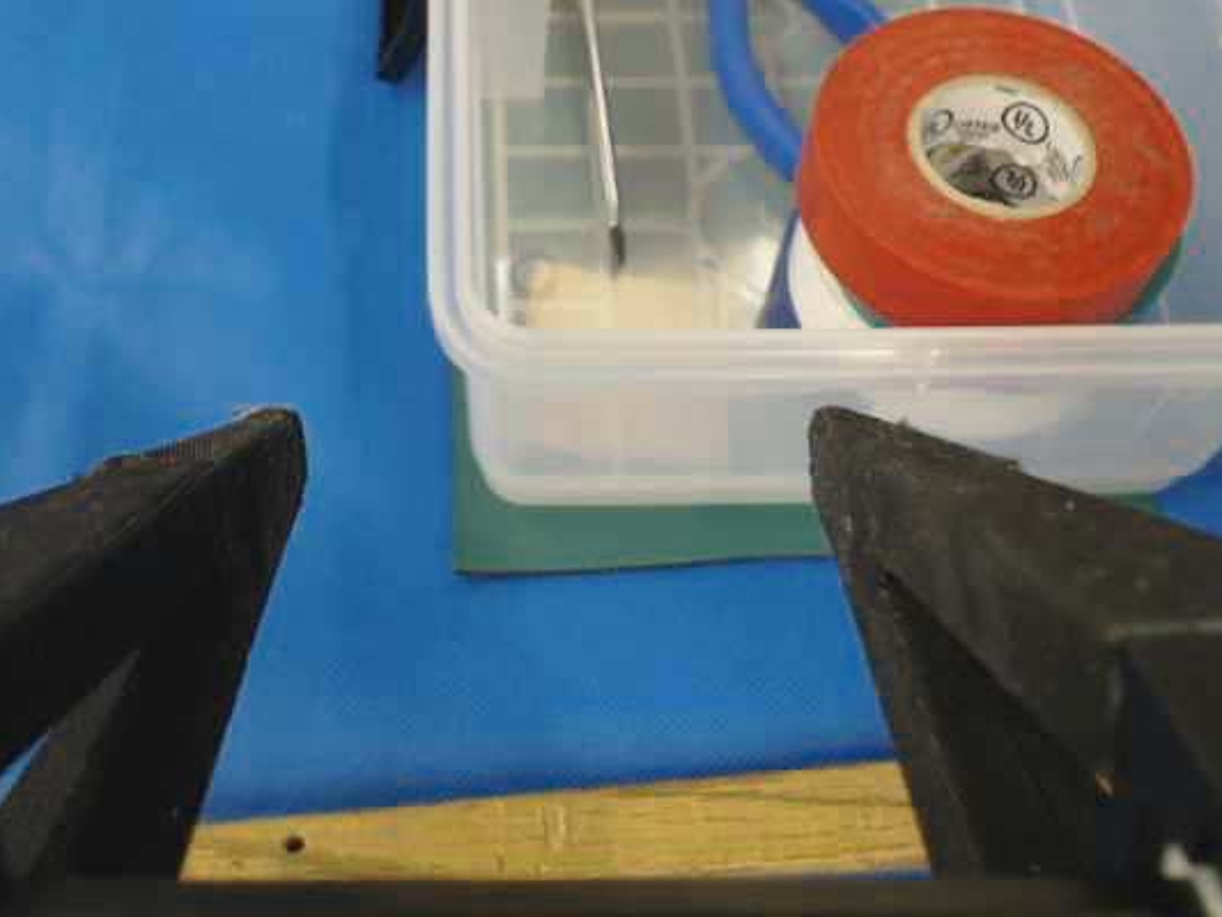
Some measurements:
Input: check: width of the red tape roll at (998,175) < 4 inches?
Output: Yes
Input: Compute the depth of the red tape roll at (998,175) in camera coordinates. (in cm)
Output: 29.8
